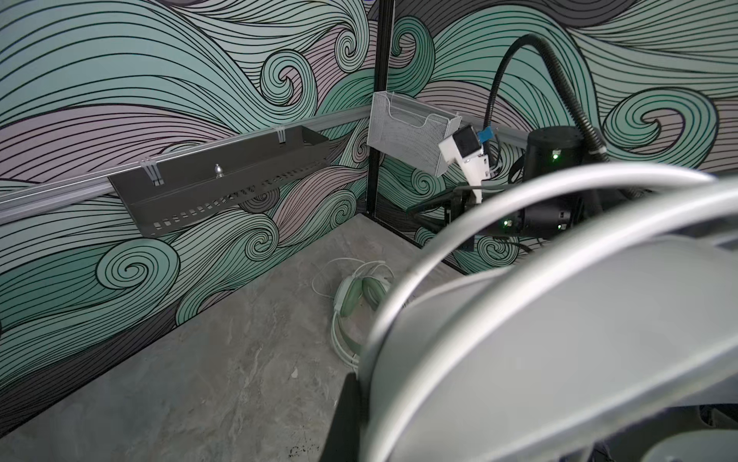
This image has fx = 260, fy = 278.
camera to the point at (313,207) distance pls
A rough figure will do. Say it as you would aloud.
ninety centimetres

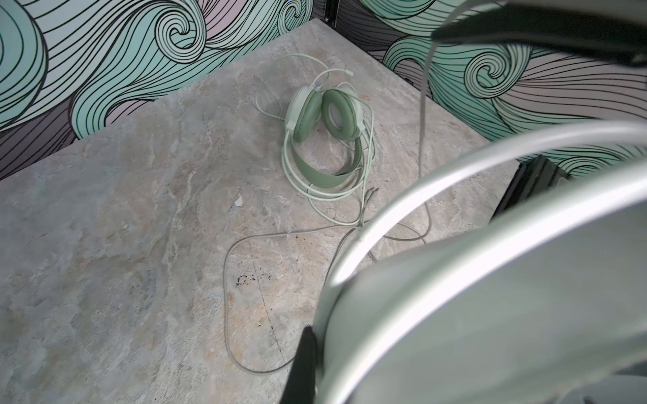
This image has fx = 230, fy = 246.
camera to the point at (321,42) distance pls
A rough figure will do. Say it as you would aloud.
sixty-seven centimetres

